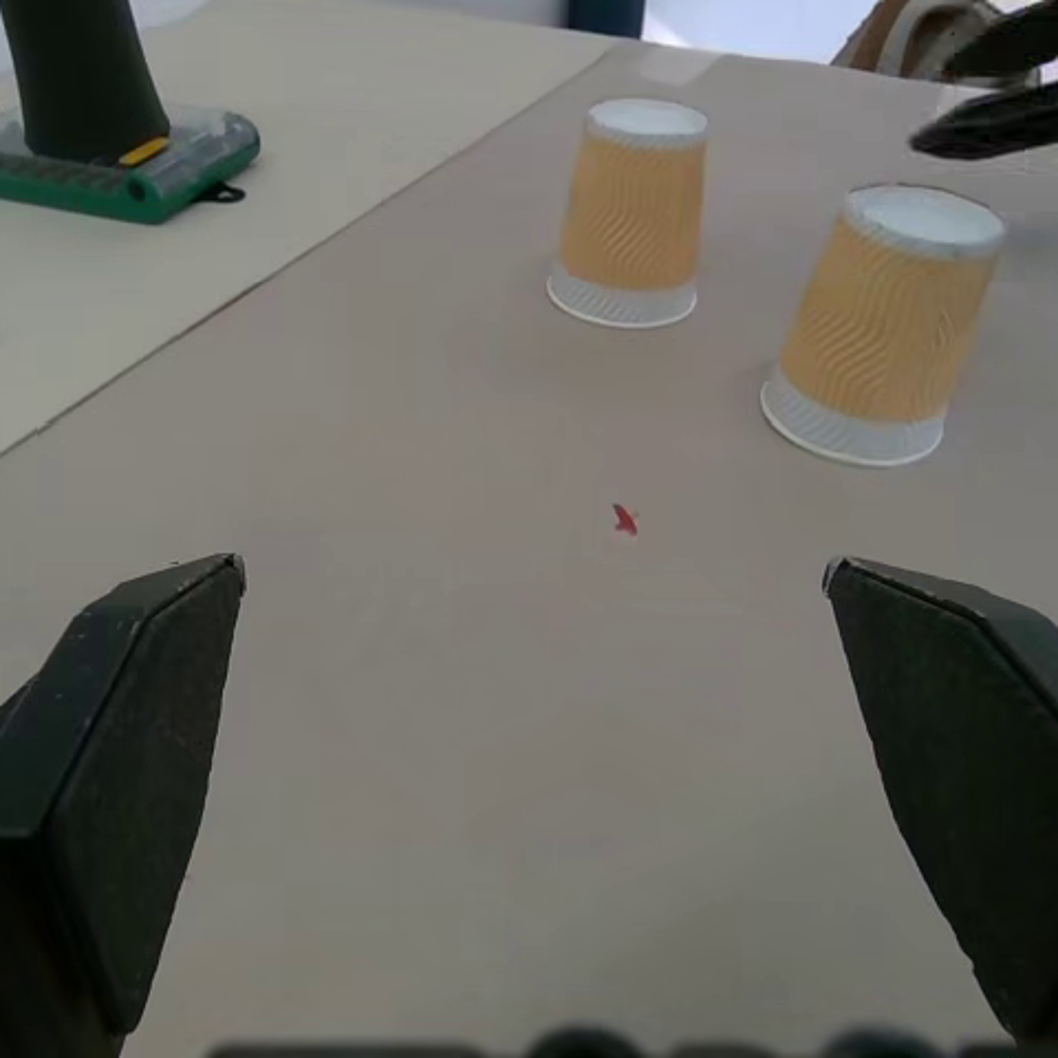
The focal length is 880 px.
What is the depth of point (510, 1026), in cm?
17.7
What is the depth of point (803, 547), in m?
0.285
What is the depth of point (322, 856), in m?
0.205
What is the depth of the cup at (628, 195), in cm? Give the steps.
Real span ≈ 9.6 cm
Opposite edges: (619, 327), (636, 100)
Apparent span = sqrt((636 - 619)^2 + (327 - 100)^2) = 228 px
Distance = focal length * real span / apparent span = 880 * 9.6 / 228 = 37.1 cm
